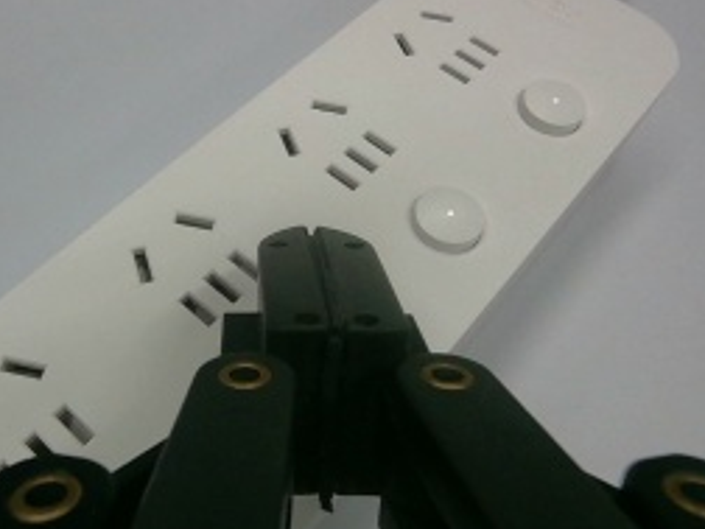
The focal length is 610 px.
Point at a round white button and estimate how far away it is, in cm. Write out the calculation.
Position in the image: (451, 214)
Edge pixels: (412, 222), (485, 222)
Span in the image = 485 - 412 = 73 px
Actual span ≈ 1.5 cm
Depth = focal length · actual span / span in the image = 610 · 1.5 / 73 = 12.5 cm
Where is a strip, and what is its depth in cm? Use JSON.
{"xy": [250, 177], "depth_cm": 12.8}
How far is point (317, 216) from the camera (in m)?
0.124
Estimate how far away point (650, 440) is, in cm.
13.6
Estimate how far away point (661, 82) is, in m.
0.144
